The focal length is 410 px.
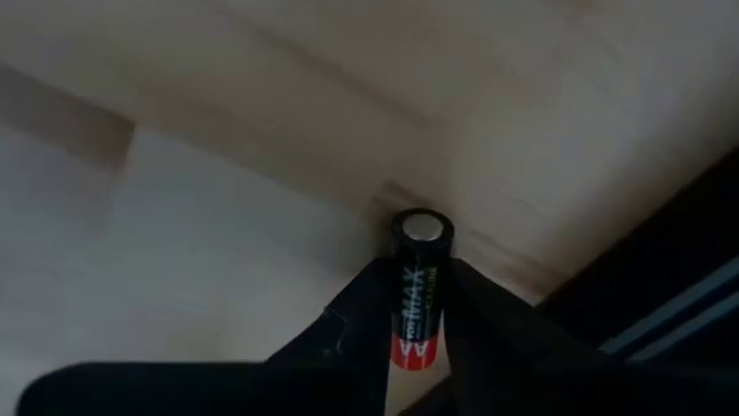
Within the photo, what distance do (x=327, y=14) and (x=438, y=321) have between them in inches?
2.94

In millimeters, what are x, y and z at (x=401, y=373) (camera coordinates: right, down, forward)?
(11, 54, 134)

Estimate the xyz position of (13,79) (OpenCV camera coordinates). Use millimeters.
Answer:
(-62, -23, 72)

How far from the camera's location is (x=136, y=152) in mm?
82

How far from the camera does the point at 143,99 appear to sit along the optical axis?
7.5cm

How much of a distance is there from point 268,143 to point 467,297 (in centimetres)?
5.0

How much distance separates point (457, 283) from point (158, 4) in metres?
0.075

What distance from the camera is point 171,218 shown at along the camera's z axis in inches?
3.63

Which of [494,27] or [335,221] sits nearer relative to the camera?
[494,27]

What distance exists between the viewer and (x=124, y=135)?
0.079 m

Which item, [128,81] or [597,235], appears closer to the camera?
[128,81]

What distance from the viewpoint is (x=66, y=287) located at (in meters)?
0.103

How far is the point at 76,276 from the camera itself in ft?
0.331

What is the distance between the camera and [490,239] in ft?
0.336

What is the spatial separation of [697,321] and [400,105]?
0.330 ft

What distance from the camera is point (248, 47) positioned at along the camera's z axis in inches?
2.79

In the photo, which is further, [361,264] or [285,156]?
[361,264]
